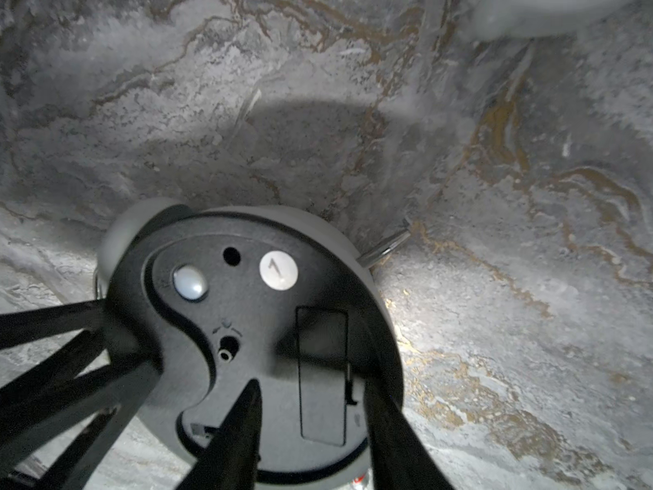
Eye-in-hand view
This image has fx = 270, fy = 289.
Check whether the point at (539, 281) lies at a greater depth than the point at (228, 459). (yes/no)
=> yes
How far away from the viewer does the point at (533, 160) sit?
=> about 11.4 cm
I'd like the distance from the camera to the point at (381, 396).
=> about 8.3 cm
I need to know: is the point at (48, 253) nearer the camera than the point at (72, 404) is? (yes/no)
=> no
